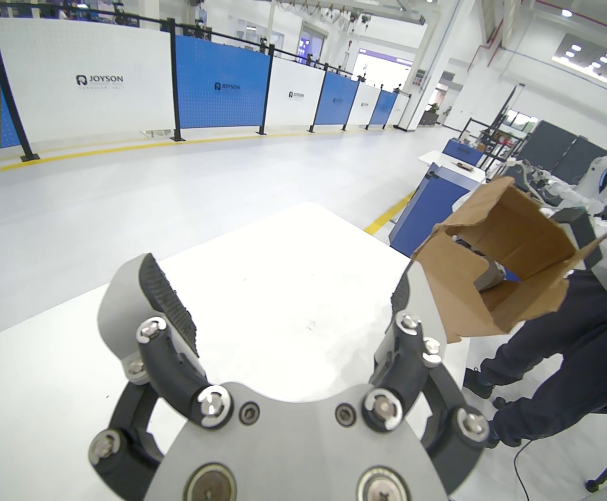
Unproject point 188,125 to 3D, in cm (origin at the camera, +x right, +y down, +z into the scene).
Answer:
(-126.4, -153.3, 261.5)

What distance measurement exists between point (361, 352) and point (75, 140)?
9.564 ft

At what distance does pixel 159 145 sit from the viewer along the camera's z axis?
2414 millimetres

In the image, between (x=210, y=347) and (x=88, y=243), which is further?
(x=88, y=243)

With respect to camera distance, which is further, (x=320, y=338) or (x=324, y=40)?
(x=324, y=40)

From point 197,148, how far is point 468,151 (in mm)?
2975

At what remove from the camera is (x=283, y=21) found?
4669 mm

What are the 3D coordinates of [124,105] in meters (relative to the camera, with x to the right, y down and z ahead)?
(-1.613, -1.425, 2.031)

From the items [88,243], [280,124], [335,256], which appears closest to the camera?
[335,256]

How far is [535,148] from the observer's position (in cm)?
395.4

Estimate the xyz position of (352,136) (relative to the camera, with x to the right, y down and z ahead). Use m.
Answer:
(1.198, -2.494, 4.704)

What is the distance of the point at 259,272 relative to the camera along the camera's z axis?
0.505 metres

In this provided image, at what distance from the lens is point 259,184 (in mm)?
2250

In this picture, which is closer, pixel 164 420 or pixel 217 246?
pixel 164 420

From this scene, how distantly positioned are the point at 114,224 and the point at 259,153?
1926 millimetres

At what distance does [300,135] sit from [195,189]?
106.30 inches

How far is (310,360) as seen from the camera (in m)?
0.382

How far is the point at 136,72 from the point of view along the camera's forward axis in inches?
76.76

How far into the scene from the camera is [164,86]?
7.191 feet

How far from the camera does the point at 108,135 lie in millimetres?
2161

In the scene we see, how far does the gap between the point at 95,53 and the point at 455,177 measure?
2.788 m

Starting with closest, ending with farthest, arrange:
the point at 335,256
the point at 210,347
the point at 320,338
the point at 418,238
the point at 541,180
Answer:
the point at 210,347 → the point at 320,338 → the point at 335,256 → the point at 418,238 → the point at 541,180

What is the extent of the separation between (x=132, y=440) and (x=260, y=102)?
382.2 centimetres
